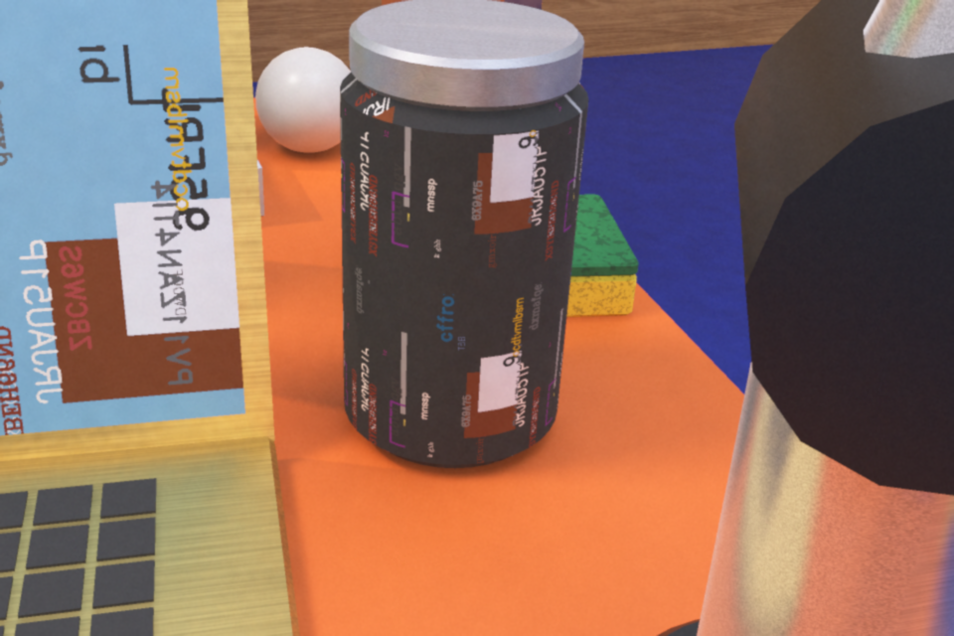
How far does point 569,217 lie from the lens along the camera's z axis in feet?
1.167

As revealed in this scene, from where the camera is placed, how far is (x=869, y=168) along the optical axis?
0.149m

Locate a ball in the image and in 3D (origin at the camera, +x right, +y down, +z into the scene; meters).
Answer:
[302, 99], at (-0.092, -0.115, 0.591)

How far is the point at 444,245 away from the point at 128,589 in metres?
0.132

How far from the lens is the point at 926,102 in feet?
0.477

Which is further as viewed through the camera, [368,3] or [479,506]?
[368,3]

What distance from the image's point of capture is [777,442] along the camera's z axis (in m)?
0.196

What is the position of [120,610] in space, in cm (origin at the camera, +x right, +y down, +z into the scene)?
(-9.6, 7.9, 30.4)

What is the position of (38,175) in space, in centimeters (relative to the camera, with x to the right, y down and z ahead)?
(-13.1, -4.3, 33.6)

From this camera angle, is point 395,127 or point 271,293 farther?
point 271,293

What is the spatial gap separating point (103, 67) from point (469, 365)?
0.467 ft

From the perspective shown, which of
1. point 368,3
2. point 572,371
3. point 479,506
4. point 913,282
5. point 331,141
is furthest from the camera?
point 368,3

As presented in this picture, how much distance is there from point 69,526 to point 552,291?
0.535ft

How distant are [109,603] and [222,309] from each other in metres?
0.099

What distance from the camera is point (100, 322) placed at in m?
0.353

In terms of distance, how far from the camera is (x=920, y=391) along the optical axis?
0.163 meters

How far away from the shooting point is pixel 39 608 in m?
0.302

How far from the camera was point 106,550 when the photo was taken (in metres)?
0.323
